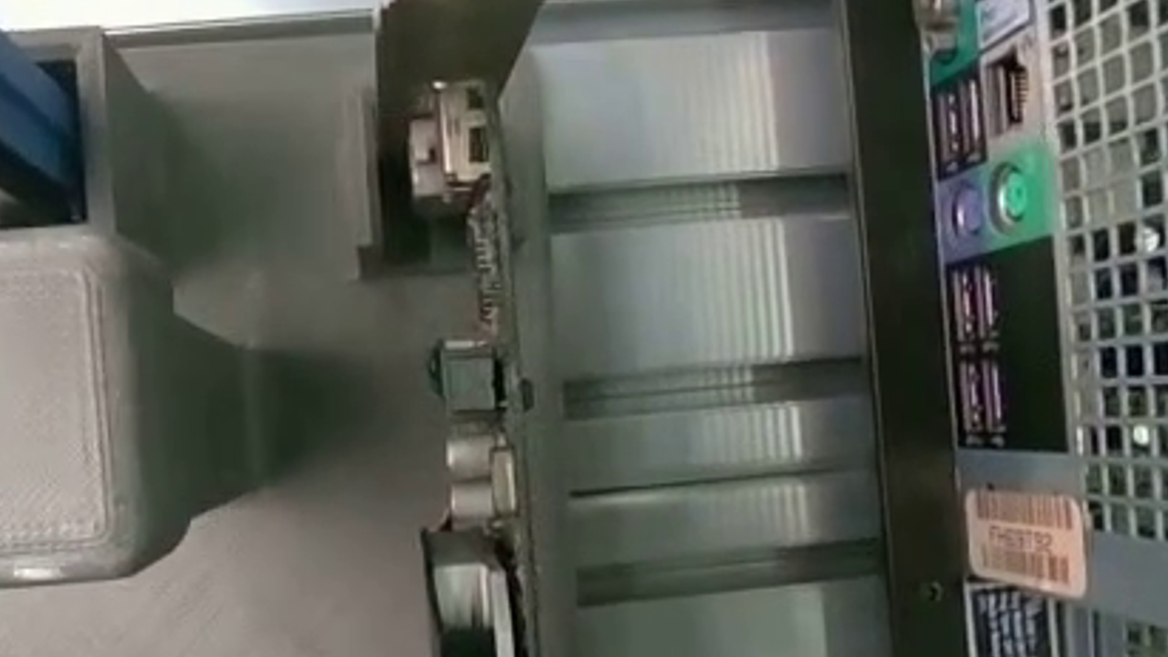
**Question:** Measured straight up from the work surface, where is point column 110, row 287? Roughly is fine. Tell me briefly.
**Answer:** Relative to the work surface, the height of point column 110, row 287 is 143 millimeters.

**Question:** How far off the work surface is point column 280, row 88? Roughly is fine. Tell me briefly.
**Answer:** Relative to the work surface, the height of point column 280, row 88 is 0 millimeters.

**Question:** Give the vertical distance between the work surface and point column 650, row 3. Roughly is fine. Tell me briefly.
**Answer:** Relative to the work surface, the height of point column 650, row 3 is 0 millimeters.

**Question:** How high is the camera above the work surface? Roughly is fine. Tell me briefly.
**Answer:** The lens's height over the work surface is 233 millimeters.

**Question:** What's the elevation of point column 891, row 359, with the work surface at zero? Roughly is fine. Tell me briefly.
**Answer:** Measured up from the work surface, point column 891, row 359 is at 17 millimeters.

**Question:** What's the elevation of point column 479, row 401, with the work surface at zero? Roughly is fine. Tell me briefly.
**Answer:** Relative to the work surface, the height of point column 479, row 401 is 74 millimeters.

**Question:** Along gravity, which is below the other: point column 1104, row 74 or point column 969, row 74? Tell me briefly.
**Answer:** The one that's lower is point column 969, row 74.

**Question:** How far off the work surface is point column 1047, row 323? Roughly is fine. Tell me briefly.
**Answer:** Relative to the work surface, the height of point column 1047, row 323 is 52 millimeters.

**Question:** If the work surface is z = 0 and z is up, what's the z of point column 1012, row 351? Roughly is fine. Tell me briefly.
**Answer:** Measured up from the work surface, point column 1012, row 351 is at 40 millimeters.

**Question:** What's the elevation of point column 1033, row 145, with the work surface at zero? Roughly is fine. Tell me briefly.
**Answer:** Relative to the work surface, the height of point column 1033, row 145 is 53 millimeters.

